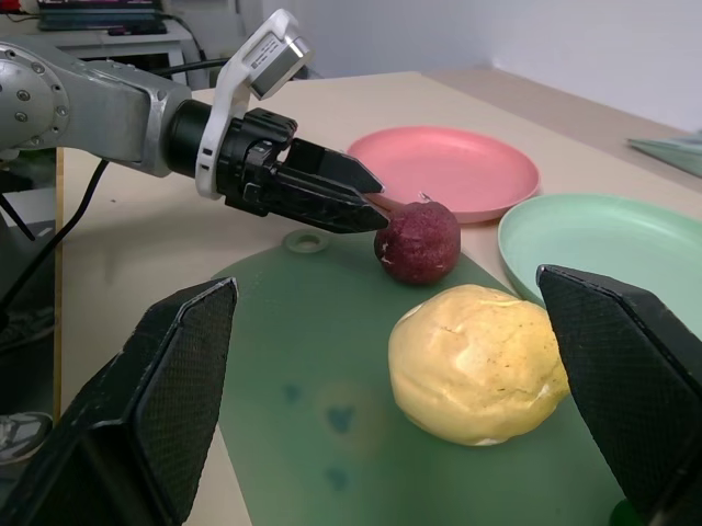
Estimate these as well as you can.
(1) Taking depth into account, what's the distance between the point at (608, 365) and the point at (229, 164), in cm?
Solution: ~22.6 cm
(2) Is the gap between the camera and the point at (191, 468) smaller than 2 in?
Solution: No
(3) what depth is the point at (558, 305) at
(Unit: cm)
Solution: ~9.2 cm
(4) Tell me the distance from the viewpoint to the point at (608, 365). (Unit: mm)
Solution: ~75 mm
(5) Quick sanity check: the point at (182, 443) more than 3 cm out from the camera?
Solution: Yes
